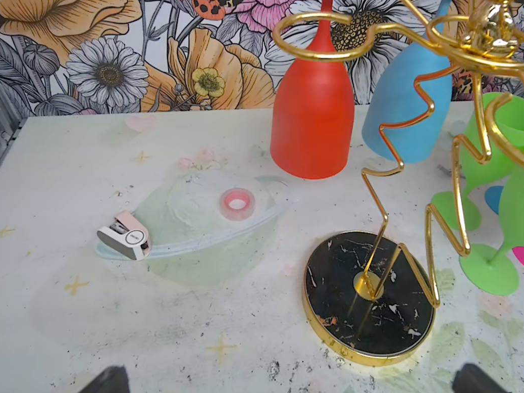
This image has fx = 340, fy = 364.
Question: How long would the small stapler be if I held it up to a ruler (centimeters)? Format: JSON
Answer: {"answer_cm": 6.0}

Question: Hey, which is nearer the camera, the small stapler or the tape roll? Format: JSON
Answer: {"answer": "small stapler"}

